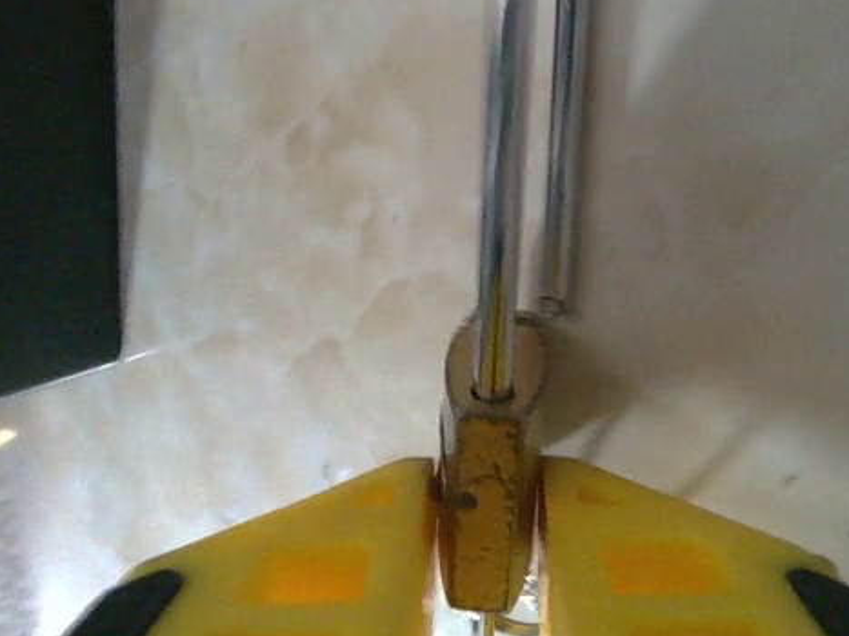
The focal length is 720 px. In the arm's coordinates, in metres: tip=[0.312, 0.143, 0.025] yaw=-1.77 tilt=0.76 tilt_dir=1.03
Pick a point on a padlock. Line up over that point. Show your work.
Padlock: at (500, 391)
Spot straight below the gripper: (553, 450)
Error right in the image: about 0.006 m (measured in the arm's xy plane; from this camera angle, the point appears left of the landing spot)
Error up in the image: about 0.019 m
Image right, in the arm's axes = (cos(yaw), sin(yaw)) = (cos(-1.77), sin(-1.77)) = (-0.198, -0.980)
Image up, in the arm's axes = (-sin(yaw), cos(yaw)) = (0.980, -0.198)
Move = error right * image right + error up * image up = 0.006 * (-0.198, -0.980) + 0.019 * (0.980, -0.198) = (0.017, -0.010) m
New position = tip + move = (0.312, 0.143) + (0.017, -0.010) = (0.329, 0.133) m
Distance to move = sqrt(0.017^2 + (-0.010)^2) = 0.01972 m
Lined up to begin with (within 0.02 m)? 0.01972 < 0.02, so yes
